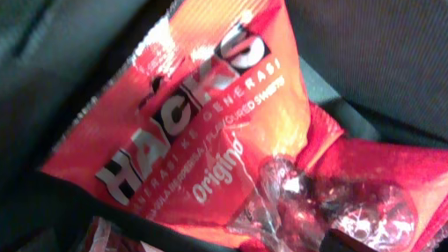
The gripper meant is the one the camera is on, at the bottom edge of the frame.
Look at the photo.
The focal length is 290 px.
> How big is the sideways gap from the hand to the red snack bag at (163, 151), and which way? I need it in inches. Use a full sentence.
The side offset from the fingertips to the red snack bag at (163, 151) works out to 0.3 inches to the left.
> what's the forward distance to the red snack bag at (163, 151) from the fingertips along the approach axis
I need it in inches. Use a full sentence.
To be level with the red snack bag at (163, 151), the gripper must still advance 0.9 inches.
